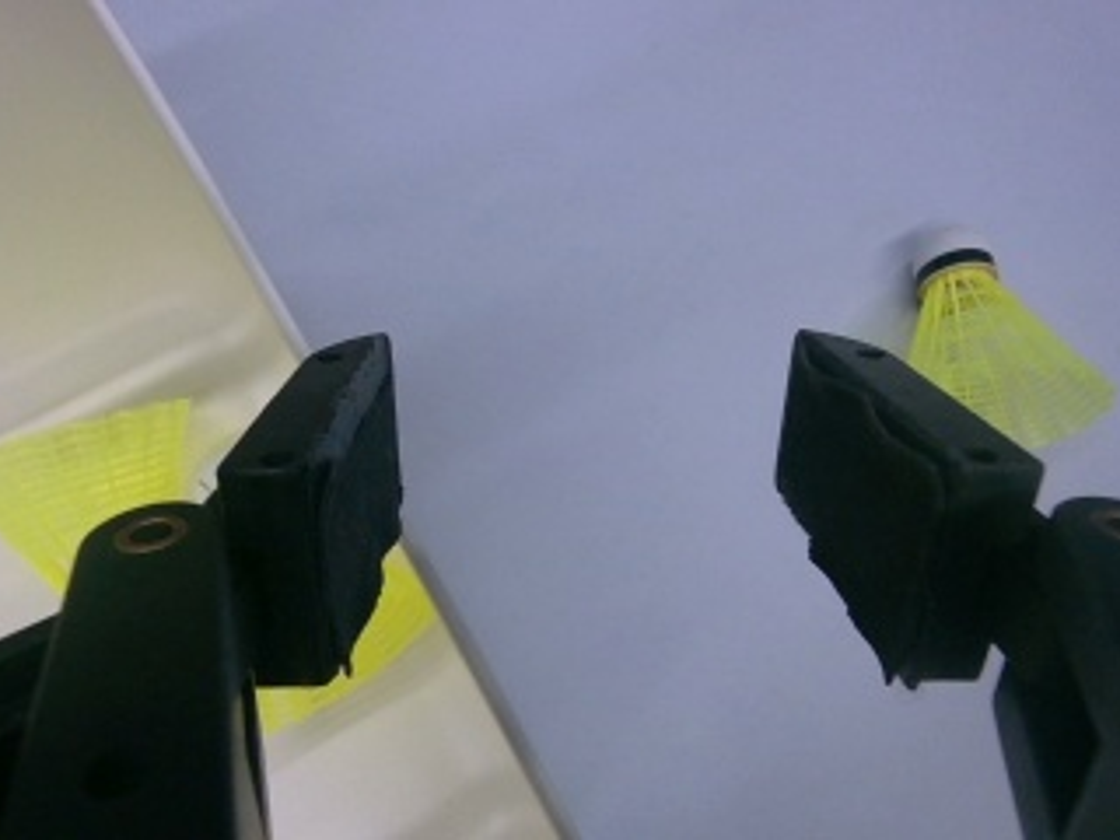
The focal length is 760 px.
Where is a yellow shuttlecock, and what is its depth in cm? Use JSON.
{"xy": [988, 355], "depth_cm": 25.2}
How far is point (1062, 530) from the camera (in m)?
0.070
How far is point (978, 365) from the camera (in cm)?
25.5
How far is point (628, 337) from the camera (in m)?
0.277
